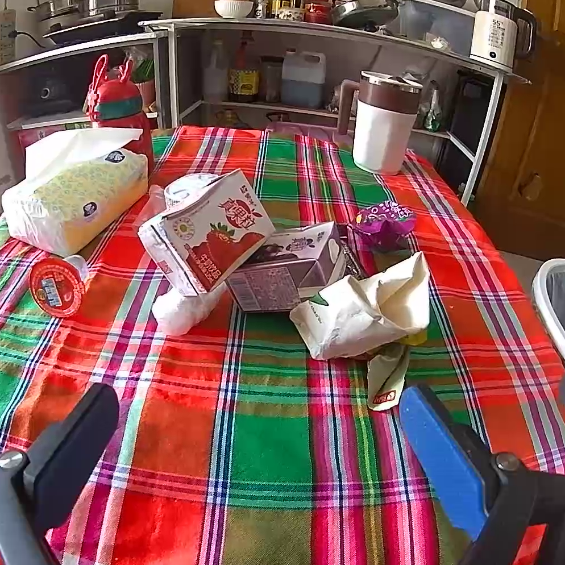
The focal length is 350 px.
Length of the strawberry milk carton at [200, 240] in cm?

approximately 7.6 cm

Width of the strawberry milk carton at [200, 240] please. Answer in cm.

approximately 5.0 cm

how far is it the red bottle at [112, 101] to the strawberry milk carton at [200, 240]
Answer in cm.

approximately 26.5 cm

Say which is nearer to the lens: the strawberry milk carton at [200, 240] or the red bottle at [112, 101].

the strawberry milk carton

